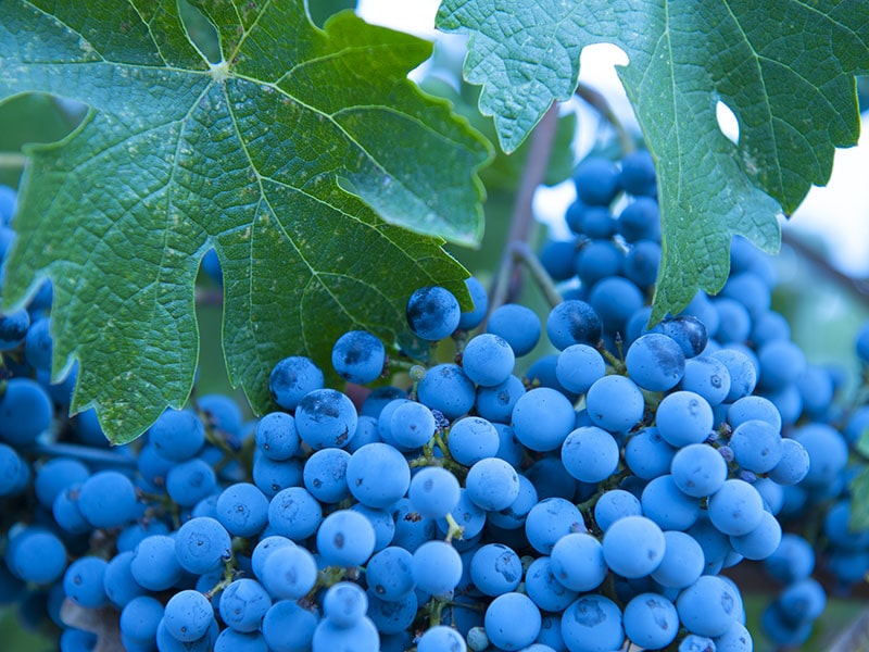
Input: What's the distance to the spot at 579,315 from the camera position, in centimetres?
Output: 33.8 centimetres.
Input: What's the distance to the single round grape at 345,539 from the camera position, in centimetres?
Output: 28.8 centimetres.
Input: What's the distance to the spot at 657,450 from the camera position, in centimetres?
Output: 31.0 centimetres.
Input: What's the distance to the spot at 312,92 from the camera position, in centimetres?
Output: 33.1 centimetres.
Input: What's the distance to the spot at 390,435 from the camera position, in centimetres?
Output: 31.4 centimetres.
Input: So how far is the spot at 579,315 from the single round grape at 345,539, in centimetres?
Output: 8.6 centimetres.
